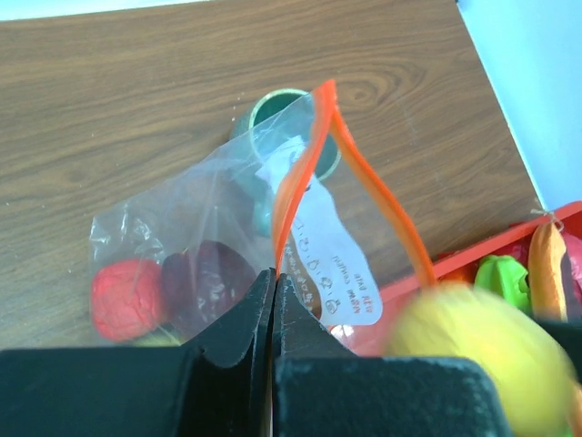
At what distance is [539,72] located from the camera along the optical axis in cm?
54.5

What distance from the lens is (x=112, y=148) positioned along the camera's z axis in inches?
13.42

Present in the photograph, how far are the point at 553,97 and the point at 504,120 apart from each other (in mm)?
72

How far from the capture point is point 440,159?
1.632ft

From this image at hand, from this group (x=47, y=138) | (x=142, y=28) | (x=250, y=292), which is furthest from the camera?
(x=142, y=28)

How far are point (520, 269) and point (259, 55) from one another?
1.247 ft

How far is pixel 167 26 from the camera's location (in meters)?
0.38

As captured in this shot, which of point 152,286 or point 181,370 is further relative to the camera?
point 152,286

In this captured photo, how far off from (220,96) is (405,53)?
0.944 ft

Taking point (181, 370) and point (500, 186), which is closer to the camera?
point (181, 370)

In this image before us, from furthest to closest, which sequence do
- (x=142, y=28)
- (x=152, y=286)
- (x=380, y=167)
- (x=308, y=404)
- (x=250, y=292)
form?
(x=380, y=167) > (x=142, y=28) > (x=152, y=286) > (x=250, y=292) > (x=308, y=404)

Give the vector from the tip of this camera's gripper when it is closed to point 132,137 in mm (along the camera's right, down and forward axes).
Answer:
(-155, -107, 201)

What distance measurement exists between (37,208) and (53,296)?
79 millimetres

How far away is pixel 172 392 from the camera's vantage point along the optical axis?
0.03 meters

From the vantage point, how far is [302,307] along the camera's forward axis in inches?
4.08

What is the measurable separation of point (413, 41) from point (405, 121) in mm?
135

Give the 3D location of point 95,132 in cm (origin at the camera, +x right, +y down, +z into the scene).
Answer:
(-19.3, -8.5, 33.8)

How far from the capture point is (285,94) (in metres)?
0.33

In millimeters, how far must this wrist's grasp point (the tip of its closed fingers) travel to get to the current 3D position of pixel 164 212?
233

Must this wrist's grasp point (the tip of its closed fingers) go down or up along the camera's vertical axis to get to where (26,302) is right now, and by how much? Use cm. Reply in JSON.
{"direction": "down", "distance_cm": 4.4}

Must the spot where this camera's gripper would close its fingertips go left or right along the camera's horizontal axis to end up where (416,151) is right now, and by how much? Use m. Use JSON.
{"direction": "right", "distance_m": 0.171}

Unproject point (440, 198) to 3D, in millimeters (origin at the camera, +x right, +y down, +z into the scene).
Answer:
(197, -31, 485)

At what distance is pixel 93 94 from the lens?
0.34m

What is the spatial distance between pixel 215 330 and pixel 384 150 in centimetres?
41.7

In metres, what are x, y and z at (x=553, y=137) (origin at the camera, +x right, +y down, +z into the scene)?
(0.410, -0.133, 0.560)

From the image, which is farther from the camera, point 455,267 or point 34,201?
point 455,267

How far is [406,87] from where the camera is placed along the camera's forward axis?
0.50m
